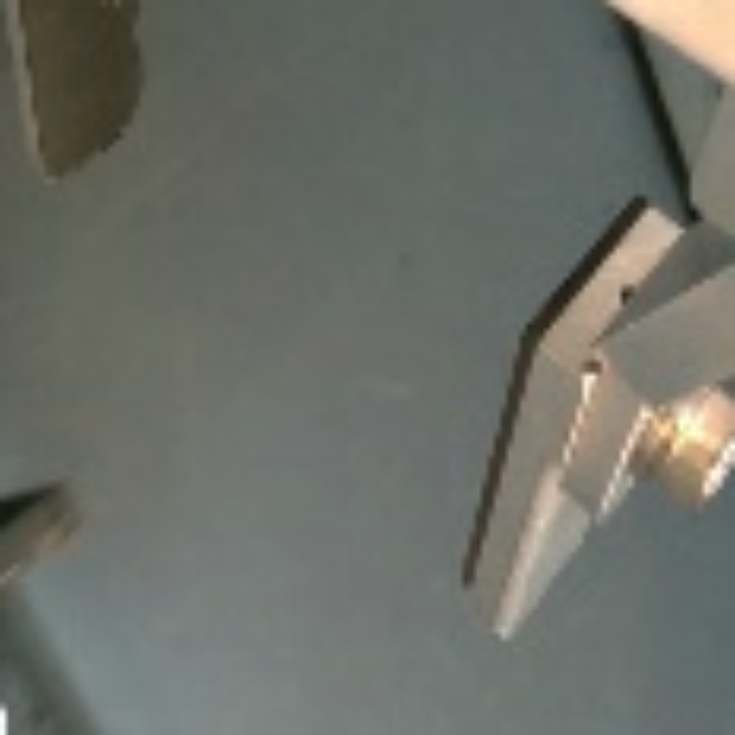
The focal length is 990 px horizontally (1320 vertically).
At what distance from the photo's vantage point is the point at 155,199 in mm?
255

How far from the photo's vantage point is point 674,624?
1.151 ft

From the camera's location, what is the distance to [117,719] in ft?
0.769

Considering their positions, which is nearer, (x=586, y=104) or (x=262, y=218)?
(x=262, y=218)

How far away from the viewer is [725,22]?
0.080 metres

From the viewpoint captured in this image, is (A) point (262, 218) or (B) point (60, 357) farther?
(A) point (262, 218)

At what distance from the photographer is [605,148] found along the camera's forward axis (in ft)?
1.151

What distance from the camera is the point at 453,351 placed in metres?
0.306

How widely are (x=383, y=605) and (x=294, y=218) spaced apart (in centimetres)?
8.6

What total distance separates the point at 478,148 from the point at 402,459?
3.12 inches

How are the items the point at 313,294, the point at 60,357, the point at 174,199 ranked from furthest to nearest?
the point at 313,294 > the point at 174,199 > the point at 60,357

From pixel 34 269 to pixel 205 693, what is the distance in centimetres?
9.1

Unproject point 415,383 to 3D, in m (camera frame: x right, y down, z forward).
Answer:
(0.013, 0.004, 0.297)

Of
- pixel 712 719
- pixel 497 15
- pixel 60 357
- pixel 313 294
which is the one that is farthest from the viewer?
pixel 712 719

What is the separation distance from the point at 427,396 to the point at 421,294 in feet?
0.074

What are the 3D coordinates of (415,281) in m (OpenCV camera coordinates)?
(0.013, -0.018, 0.300)

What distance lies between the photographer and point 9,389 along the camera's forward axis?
22.8 cm

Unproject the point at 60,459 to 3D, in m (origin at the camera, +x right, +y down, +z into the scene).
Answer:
(-0.075, 0.016, 0.233)

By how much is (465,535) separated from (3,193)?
153 mm

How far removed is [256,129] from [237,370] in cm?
5.0

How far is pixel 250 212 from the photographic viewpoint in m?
0.271

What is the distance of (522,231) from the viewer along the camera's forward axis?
1.071 feet

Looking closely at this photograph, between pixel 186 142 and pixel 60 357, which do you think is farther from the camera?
pixel 186 142
